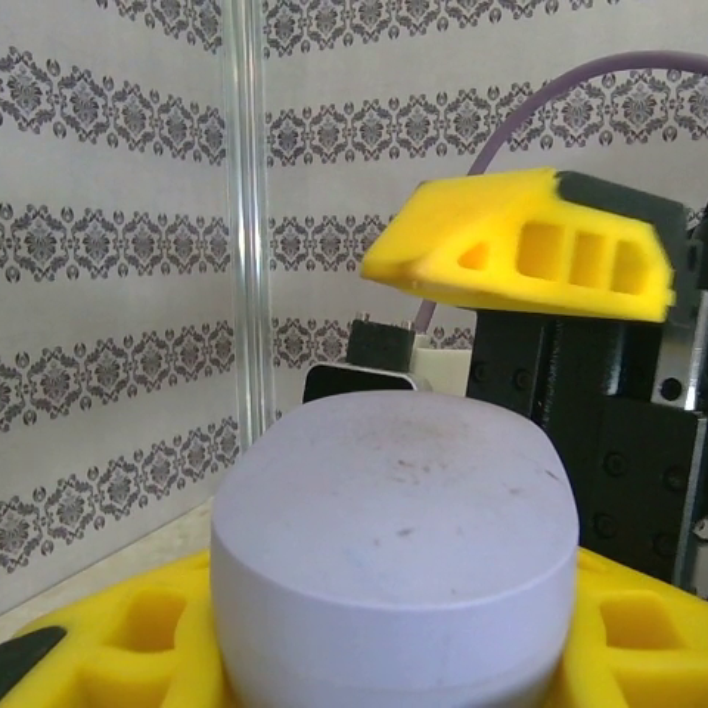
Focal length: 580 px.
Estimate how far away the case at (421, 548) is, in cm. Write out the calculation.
Actual size ≈ 3.9 cm
Endpoints: (211, 548), (577, 548)
Size in pixels = 577 − 211 = 366 px
Distance from the camera = focal length × actual size / size in pixels = 580 × 3.9 / 366 = 6.2 cm
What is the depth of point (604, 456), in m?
0.15
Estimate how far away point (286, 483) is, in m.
0.07
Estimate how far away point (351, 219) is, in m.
0.73
